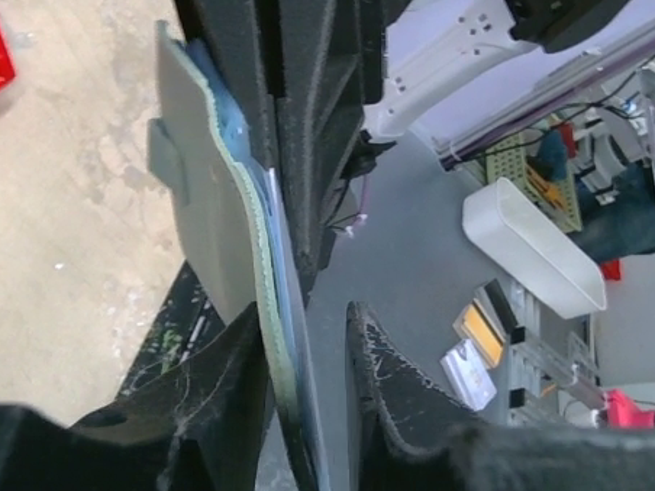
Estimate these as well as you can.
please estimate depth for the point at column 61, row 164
524 mm
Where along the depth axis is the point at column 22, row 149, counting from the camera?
504 mm
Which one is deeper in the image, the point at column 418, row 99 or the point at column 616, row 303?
The point at column 616, row 303
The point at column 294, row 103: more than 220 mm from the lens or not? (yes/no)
No
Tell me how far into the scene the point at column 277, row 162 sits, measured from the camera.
156 mm
